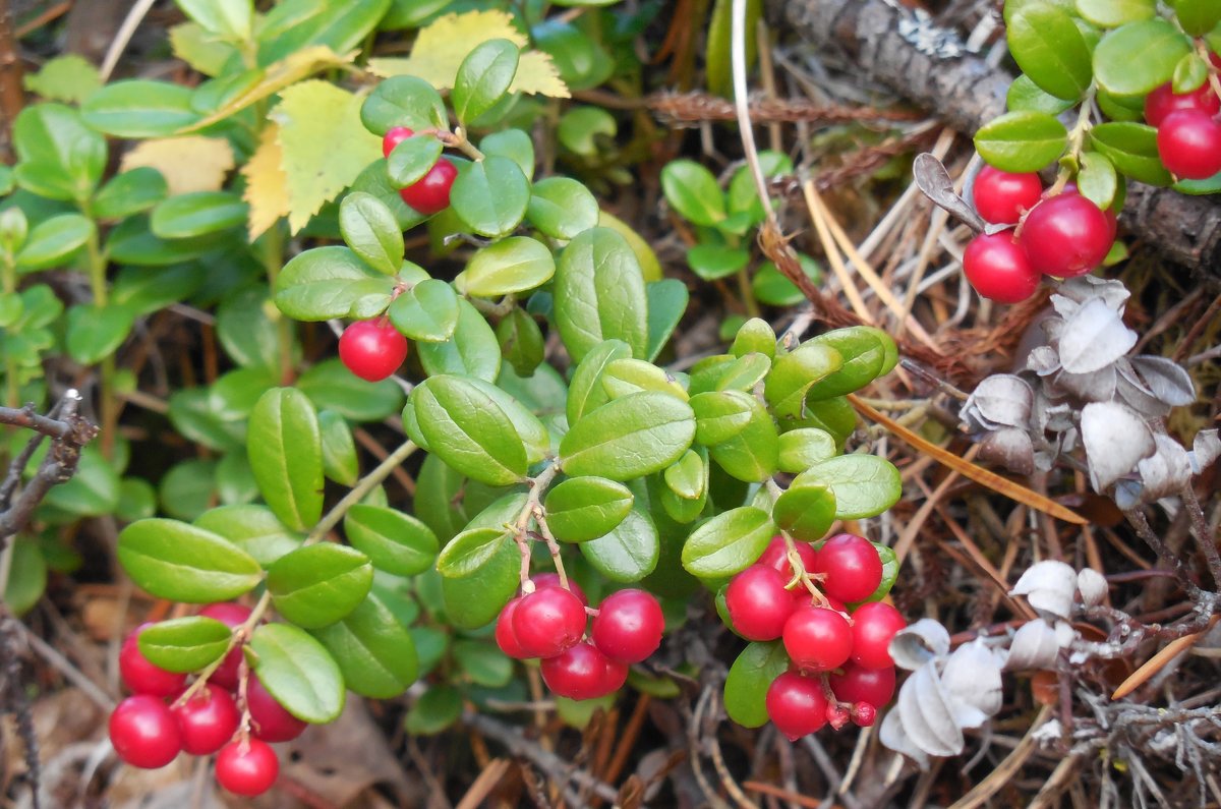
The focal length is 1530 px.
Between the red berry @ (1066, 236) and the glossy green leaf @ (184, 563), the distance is 9.3 centimetres.
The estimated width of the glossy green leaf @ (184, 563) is 0.8 centimetres.
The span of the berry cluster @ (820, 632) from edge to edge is 1.7 centimetres.
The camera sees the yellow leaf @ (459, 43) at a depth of 18.4 centimetres.
